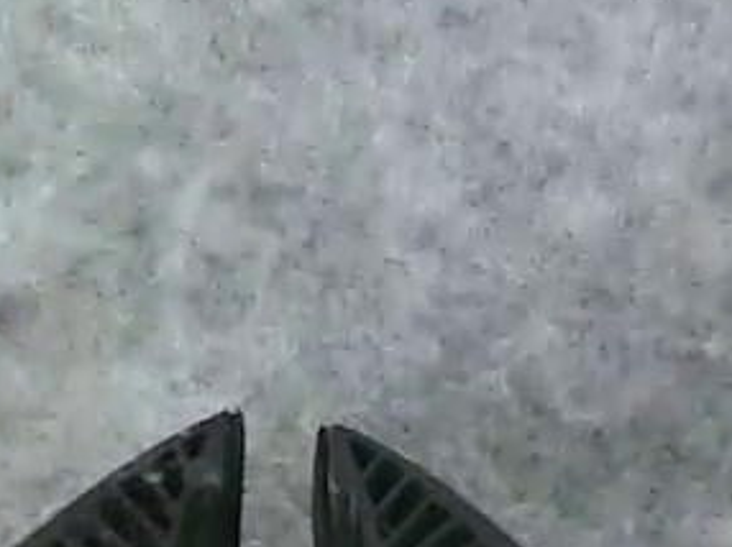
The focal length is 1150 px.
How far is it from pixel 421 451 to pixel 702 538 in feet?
0.121

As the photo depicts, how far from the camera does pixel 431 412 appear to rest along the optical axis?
5.64 inches

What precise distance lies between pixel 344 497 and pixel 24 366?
0.048 m

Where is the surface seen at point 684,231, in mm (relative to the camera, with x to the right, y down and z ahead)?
(42, -6, 151)

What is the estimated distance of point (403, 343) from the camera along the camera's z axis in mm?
144

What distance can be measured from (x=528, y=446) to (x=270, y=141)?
1.99 inches

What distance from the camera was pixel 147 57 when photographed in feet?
0.483

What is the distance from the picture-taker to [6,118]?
0.473 feet

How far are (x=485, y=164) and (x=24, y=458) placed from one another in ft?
0.225

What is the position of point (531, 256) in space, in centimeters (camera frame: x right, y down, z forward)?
(2.1, -0.2, 14.8)

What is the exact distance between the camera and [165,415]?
0.142 metres

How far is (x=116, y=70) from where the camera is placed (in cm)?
14.7

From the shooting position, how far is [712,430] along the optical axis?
0.147 metres

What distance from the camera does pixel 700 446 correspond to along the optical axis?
146 millimetres

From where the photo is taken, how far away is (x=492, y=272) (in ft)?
0.480

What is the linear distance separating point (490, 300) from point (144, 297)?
0.043m

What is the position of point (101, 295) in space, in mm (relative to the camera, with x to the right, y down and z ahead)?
(-33, 3, 143)
